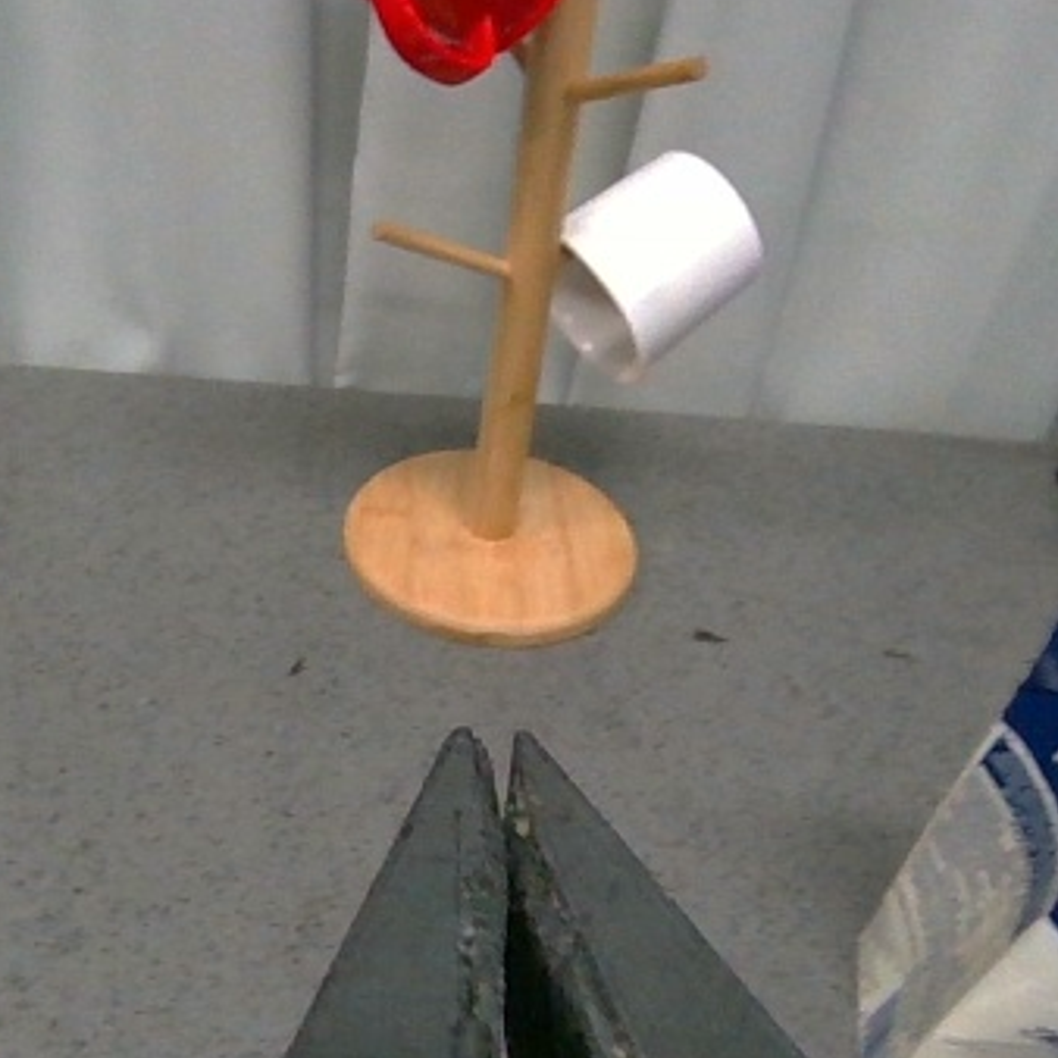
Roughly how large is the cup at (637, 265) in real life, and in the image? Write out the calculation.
Actual size ≈ 9.2 cm
Edge pixels: (561, 330), (732, 187)
Size in the image = √((732 - 561)² + (330 - 187)²) = 223 px
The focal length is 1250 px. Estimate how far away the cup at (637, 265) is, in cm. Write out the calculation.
Distance = focal length × actual size / size in the image = 1250 × 9.2 / 223 = 51.6 cm
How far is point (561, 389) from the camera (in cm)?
67.6
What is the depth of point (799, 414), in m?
0.680
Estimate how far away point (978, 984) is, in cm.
30.8
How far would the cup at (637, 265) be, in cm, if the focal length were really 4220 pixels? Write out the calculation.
Distance = focal length × actual size / size in the image = 4220 × 9.2 / 223 = 174.1 cm
